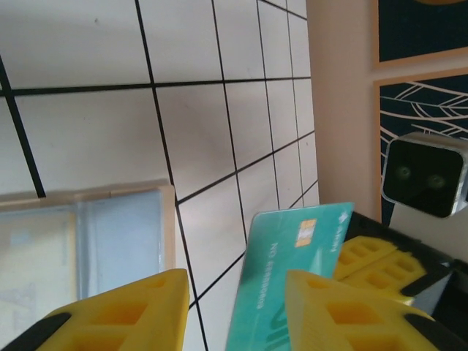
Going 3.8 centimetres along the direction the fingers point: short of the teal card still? no
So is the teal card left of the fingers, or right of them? right
